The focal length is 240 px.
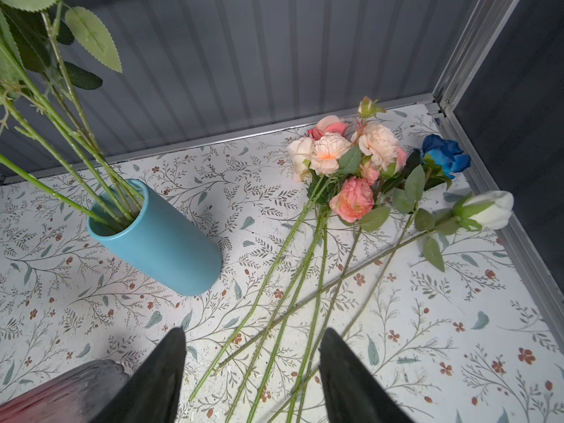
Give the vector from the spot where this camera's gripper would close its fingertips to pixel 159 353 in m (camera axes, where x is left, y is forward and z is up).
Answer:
(0.027, -0.026, 0.009)

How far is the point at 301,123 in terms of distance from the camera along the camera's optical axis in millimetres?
546

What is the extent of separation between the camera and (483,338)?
0.344m

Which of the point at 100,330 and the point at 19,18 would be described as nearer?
the point at 19,18

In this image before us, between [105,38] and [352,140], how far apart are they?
1.153 feet

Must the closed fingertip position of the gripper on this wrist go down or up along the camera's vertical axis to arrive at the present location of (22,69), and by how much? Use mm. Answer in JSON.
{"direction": "up", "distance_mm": 151}

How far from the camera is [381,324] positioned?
1.180 ft

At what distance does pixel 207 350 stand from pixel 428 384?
0.299 meters

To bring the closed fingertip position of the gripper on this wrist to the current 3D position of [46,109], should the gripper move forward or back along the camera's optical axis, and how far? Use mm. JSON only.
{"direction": "forward", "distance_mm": 81}

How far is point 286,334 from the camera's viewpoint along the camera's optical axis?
36.1 centimetres

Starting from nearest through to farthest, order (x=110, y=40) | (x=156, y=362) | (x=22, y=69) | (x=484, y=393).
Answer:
(x=156, y=362) < (x=22, y=69) < (x=110, y=40) < (x=484, y=393)

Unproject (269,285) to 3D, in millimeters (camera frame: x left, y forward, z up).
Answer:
(24, 395, -114)

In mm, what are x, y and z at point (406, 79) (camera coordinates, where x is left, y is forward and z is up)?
(-245, 505, 247)

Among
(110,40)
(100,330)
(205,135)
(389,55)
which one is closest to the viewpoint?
(110,40)

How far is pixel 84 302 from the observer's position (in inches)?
15.95

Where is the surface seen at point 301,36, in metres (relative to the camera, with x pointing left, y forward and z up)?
(-0.032, 0.409, 0.281)

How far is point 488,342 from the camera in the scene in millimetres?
342

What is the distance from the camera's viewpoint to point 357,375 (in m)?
0.073

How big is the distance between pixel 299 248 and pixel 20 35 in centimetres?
39.6

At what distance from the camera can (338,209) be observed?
397mm

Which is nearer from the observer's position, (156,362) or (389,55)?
(156,362)

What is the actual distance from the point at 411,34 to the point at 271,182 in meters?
0.337

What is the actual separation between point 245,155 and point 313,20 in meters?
0.257

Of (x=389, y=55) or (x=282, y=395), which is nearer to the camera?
(x=282, y=395)

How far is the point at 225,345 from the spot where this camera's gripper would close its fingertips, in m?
0.302

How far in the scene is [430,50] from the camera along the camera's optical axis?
18.05 inches

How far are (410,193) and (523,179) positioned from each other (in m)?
0.174
